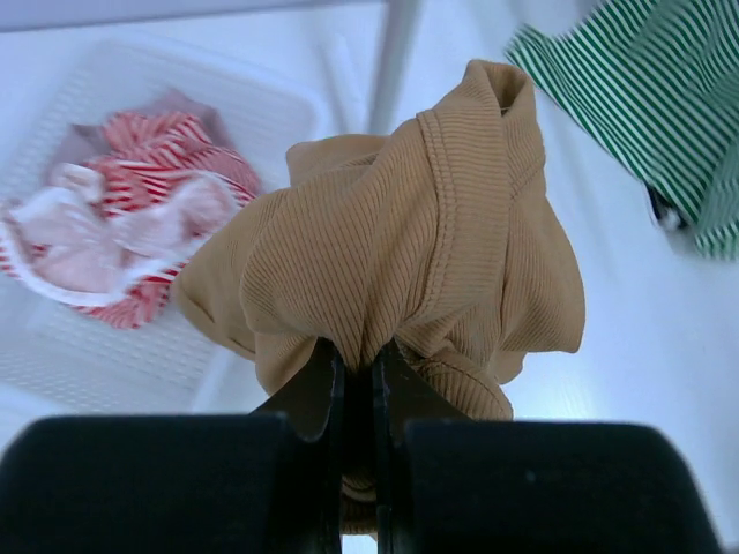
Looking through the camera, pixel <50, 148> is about 41.2 cm away.
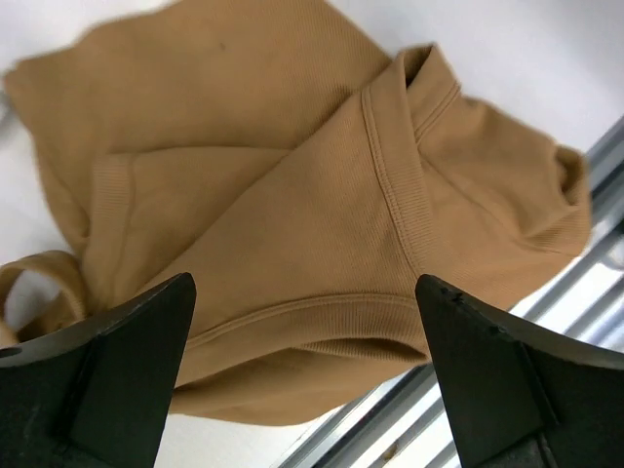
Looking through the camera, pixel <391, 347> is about 20.9 cm away.
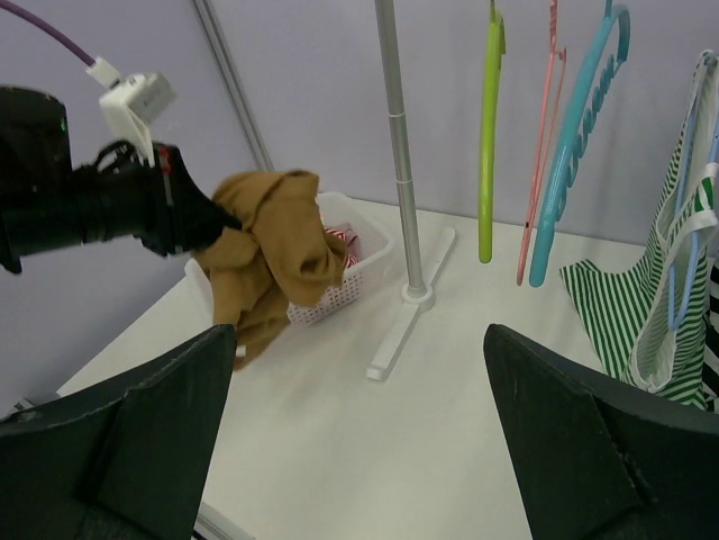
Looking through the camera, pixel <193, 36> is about 92.3 cm away.
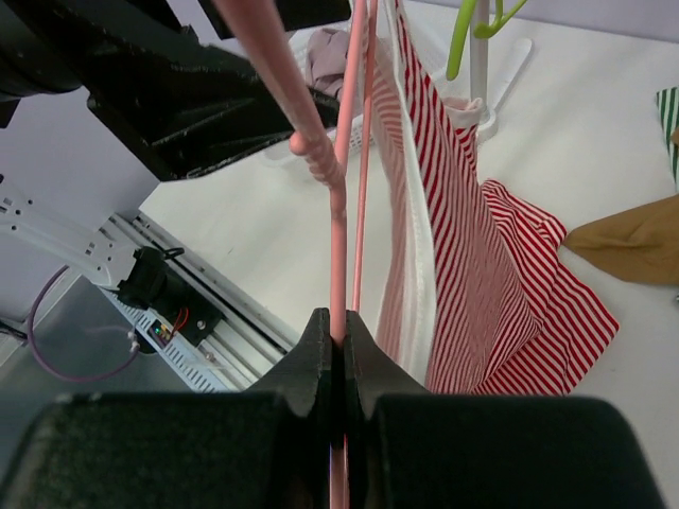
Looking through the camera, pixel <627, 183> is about 56.8 cm away.
